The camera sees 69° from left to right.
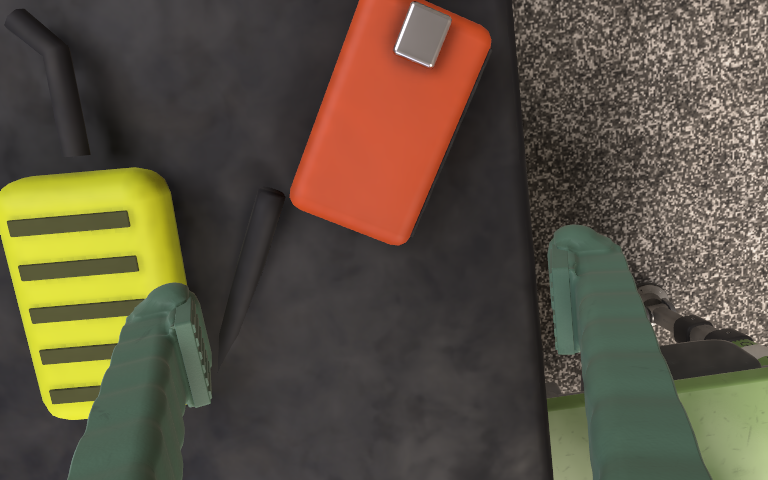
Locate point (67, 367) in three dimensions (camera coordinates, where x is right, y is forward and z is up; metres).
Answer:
(-0.196, 0.344, -0.079)

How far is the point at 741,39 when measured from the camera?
3.462 feet

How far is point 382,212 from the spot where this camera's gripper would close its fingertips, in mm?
110

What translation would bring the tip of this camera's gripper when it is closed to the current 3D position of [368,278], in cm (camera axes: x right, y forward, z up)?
(-0.8, 14.8, -0.1)

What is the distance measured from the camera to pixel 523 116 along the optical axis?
1082mm

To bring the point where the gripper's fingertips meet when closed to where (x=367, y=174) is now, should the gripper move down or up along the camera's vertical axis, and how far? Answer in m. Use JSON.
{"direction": "up", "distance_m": 0.064}

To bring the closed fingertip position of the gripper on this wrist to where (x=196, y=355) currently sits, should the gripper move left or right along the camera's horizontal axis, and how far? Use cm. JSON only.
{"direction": "left", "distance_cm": 6.2}

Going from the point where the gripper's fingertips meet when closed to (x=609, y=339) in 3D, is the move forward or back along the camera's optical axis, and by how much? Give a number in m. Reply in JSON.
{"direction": "back", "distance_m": 0.095}

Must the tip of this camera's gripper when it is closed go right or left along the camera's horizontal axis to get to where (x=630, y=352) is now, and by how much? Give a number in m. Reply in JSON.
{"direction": "right", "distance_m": 0.061}

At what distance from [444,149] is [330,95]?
7.4 cm

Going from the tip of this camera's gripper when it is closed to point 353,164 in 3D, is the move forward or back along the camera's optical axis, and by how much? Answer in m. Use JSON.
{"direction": "forward", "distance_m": 0.095}

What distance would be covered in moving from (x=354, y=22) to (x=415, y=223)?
0.122 metres

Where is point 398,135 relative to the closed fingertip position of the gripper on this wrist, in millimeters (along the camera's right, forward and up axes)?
(12, 91, 86)

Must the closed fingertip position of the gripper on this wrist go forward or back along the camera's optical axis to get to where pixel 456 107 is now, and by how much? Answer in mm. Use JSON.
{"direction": "forward", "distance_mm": 89}

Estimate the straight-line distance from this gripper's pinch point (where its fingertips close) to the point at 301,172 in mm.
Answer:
126

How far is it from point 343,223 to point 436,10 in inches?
5.18

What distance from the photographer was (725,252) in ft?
3.786

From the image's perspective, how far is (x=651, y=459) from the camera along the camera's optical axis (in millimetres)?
94

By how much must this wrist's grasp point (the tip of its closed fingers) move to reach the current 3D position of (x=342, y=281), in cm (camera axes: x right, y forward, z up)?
(-2.5, 14.8, -0.4)

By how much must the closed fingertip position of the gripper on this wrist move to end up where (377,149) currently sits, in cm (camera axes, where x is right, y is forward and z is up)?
(-0.1, 9.3, 7.8)
